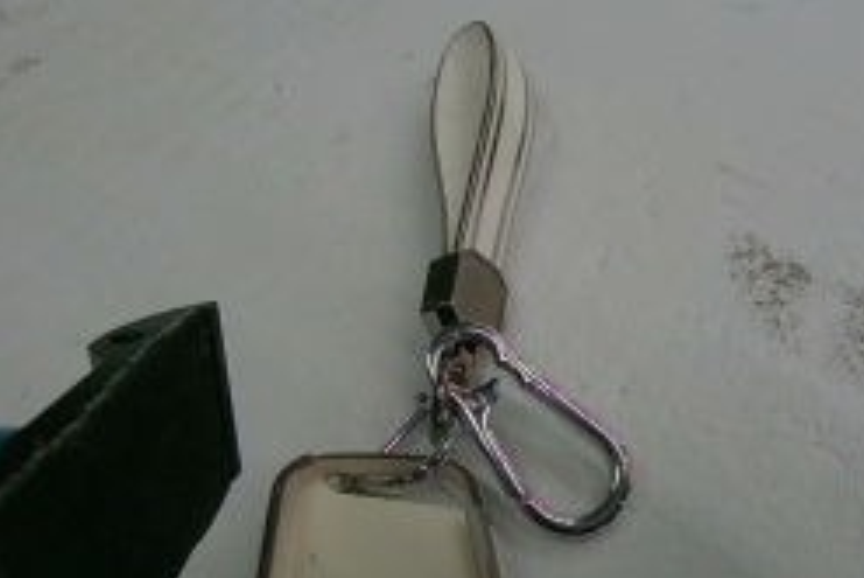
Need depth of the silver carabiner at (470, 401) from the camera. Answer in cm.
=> 13.9 cm
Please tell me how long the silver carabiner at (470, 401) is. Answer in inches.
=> 1.8 in
